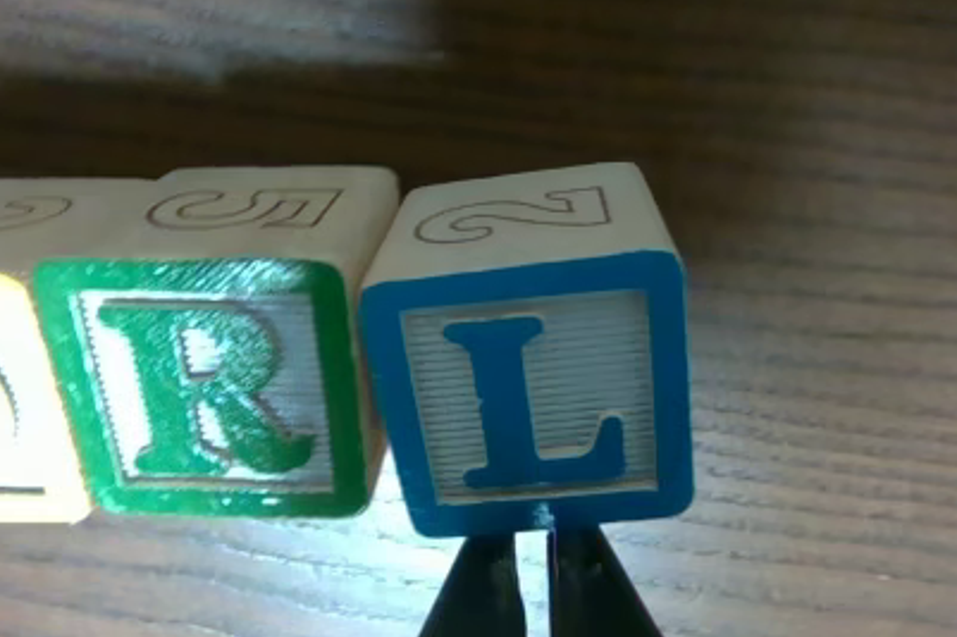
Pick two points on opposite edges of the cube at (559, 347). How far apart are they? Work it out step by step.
True span ~ 3.0 cm
Endpoints: (371, 370), (686, 333)
Span in the image = sqrt((686 - 371)**2 + (370 - 333)**2) = 317 px
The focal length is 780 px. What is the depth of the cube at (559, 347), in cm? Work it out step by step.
Depth = focal length * true span / span in the image = 780 * 3.0 / 317 = 7.4 cm
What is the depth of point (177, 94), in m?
0.095
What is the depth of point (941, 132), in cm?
9.4
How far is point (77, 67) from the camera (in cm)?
9.4
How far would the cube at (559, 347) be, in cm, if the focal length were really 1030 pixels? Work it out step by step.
Depth = focal length * true span / span in the image = 1030 * 3.0 / 317 = 9.7 cm
